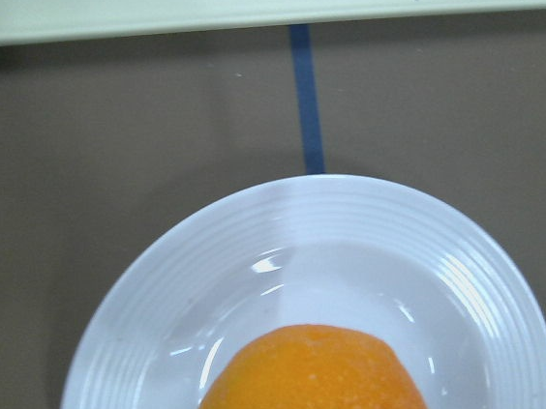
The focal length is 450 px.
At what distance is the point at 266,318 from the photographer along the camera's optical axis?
0.21 m

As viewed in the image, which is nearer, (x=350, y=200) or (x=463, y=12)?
(x=350, y=200)

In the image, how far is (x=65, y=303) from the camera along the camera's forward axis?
21.2cm

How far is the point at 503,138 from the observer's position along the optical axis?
234 mm

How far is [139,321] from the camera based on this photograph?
0.610 feet

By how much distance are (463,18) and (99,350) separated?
232mm

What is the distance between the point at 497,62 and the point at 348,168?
9.6cm

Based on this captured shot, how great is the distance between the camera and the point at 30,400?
8.32 inches

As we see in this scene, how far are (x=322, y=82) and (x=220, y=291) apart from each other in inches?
4.43

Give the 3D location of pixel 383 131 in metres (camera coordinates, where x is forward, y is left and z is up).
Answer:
(0.227, -0.056, 0.037)

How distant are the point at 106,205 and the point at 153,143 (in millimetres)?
37

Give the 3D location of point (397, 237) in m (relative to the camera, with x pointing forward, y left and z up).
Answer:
(0.199, -0.055, -0.015)

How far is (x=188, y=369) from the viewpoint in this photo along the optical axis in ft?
0.67

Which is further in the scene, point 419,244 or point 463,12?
point 463,12

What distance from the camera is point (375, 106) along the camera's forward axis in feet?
0.74

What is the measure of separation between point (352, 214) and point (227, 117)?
0.251 feet

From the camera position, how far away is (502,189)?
23.5cm

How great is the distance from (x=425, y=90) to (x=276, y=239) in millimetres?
111

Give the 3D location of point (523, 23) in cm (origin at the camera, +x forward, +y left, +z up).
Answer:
(23.3, -13.0, 9.4)

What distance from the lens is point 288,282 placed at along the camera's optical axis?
0.21 m
